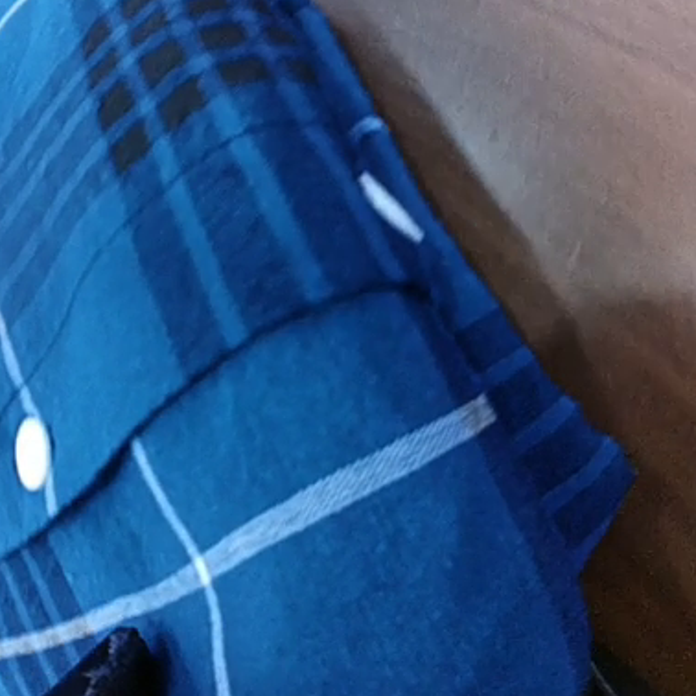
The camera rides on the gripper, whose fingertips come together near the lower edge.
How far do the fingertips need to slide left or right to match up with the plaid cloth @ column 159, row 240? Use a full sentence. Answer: The TCP must translate sideways to align with the plaid cloth @ column 159, row 240, by 2.8 centimetres to the left.
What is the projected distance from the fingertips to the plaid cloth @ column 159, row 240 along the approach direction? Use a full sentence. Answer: Only counting the approach direction, the plaid cloth @ column 159, row 240 is forward of the fingertip plane by 2.3 centimetres.
